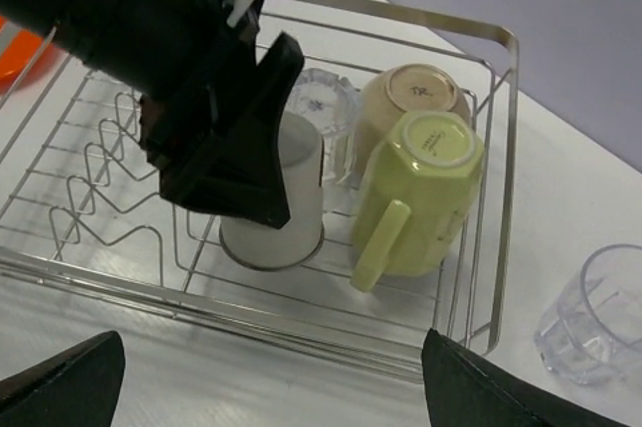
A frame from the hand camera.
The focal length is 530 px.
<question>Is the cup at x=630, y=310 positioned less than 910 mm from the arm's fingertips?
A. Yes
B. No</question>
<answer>A. Yes</answer>
